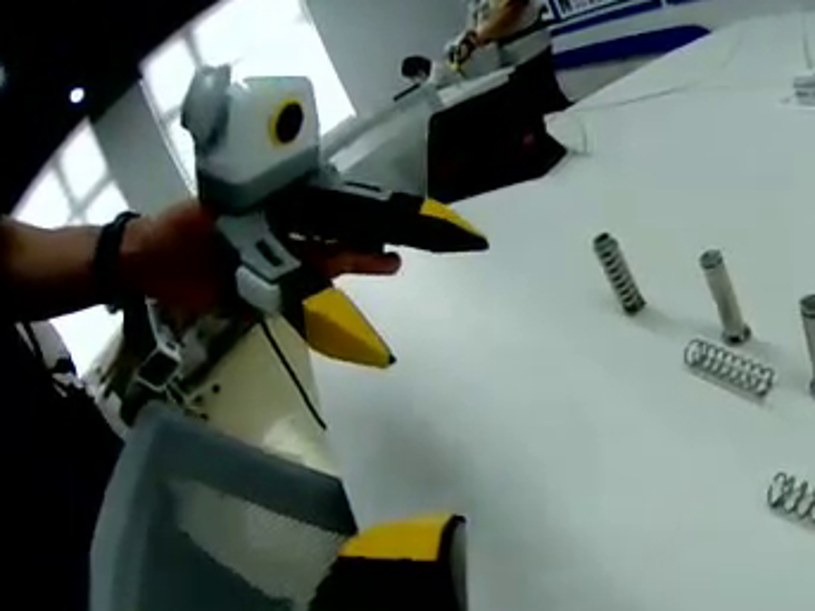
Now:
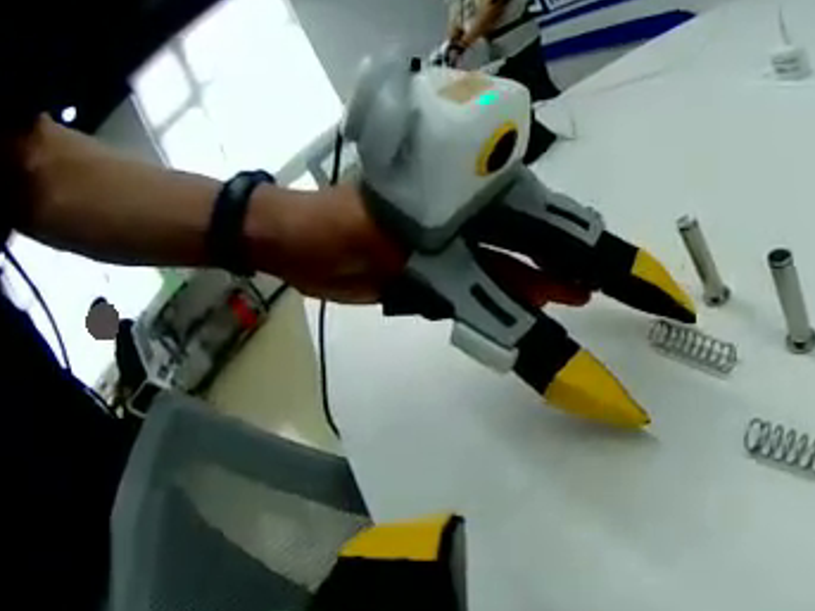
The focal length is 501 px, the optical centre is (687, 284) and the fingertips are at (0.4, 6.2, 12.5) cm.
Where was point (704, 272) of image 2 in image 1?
[725, 310]
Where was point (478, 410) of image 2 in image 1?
[485, 431]
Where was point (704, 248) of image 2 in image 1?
[728, 286]
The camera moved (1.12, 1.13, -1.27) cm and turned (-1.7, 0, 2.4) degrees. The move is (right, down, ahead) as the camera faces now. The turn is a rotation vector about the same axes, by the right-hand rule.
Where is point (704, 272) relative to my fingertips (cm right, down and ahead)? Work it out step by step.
Same point in image 1: (725, 310)
Lens distortion: small
Without the rotation = (725, 310) rotated by (1.7, 0, -2.4) degrees = (726, 294)
Parallax in x = 726 - 704 = 22 px
Pixels from centre = 726 - 687 = 39 px
Depth = (focal length * move right - pixels from centre * move ahead) / parallax = (501 * 1.12 - 39 * (-1.27)) / 22 = (561.12 - (-49.53)) / 22 = 610.65 / 22 = 27.8 cm
Right of the camera = (x - centre x) * depth / focal length = (704 - 687) * 27.8 / 501 = 0.9 cm
Down from the camera = (y - centre y) * depth / focal length = (272 - 284) * 27.8 / 501 = -0.7 cm
Offset = (right, down, depth) - fingertips = (0.9, -0.7, 27.8) - (0.4, 6.2, 12.5) = (0.5, -6.9, 15.3) cm
Would the fingertips close on that exact spot? no
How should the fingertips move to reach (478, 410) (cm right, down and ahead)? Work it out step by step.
Same point in image 1: (485, 431)
Lens distortion: too large to triangulate
Depth by eye ~ 29.3 cm
Right of the camera ~ -13.3 cm
Down from the camera ~ 8.0 cm
Offset = (right, down, depth) - fingertips = (-13.3, 8.0, 29.3) - (0.4, 6.2, 12.5) = (-13.7, 1.8, 16.8) cm
Would the fingertips close on that exact spot? no
